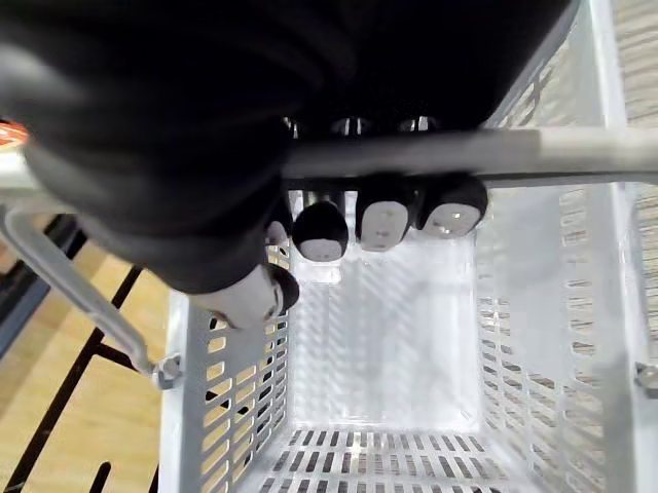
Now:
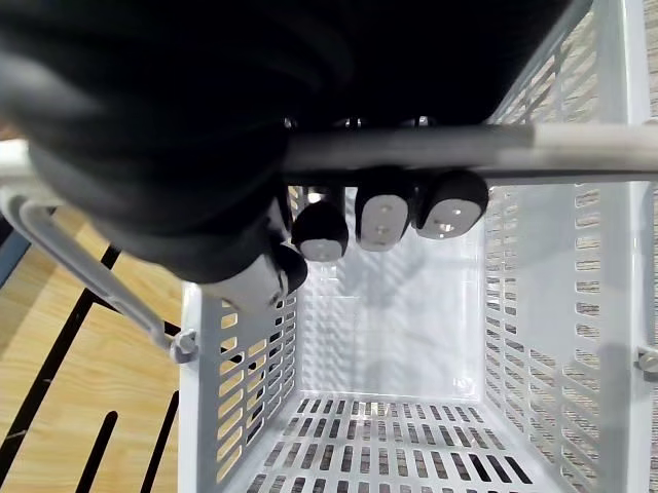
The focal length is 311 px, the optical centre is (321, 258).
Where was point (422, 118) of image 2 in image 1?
on the gripper
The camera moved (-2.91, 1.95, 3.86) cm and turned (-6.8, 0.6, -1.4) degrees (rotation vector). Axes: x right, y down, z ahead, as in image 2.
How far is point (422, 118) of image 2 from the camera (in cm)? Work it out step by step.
In image 1: it moves with the camera, so can't triangulate
Depth ≈ 7.5 cm
